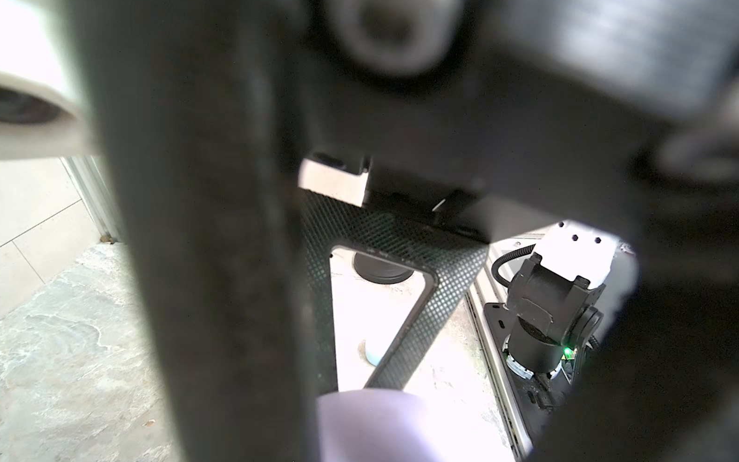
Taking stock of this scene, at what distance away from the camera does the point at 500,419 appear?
13.66 inches

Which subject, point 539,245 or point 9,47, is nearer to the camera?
point 9,47

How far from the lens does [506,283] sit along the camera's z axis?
1.243ft

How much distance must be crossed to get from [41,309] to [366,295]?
509mm

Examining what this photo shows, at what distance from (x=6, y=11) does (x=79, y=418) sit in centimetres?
46.4

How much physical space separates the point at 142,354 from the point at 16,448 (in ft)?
0.441

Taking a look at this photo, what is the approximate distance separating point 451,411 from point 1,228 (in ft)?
2.363

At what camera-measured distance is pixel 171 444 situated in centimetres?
32.6

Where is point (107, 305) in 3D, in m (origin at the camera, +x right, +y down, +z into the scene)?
(-0.418, 0.113, 0.495)

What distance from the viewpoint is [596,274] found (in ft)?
1.039

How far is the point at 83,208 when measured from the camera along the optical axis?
2.066ft

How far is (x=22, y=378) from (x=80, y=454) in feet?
0.530

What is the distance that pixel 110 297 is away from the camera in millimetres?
508

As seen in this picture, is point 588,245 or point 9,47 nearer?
point 9,47

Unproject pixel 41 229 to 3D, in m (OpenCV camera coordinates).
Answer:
(-0.572, -0.001, 0.554)

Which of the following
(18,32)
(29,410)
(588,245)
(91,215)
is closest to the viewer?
(18,32)

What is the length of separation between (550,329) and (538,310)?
0.024 metres

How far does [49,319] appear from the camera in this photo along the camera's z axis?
46.9 cm

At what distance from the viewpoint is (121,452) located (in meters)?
0.315

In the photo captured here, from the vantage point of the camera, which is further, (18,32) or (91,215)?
(91,215)

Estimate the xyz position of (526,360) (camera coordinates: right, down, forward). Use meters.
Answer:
(0.199, 0.155, 0.380)

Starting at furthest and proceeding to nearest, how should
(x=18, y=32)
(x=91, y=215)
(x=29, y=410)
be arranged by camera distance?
(x=91, y=215)
(x=29, y=410)
(x=18, y=32)

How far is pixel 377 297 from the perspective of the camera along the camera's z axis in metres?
0.514
